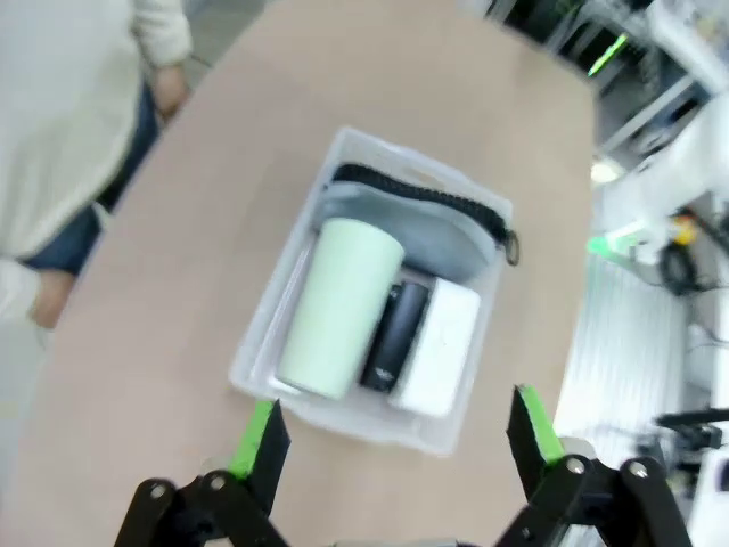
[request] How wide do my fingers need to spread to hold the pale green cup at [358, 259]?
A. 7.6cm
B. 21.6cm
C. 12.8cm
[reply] A.
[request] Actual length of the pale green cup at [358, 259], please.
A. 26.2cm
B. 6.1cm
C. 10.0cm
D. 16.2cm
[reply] D.
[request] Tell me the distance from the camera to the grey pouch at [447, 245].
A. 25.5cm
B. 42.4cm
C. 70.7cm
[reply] B.
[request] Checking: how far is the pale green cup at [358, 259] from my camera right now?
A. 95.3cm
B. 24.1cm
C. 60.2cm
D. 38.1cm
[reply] D.
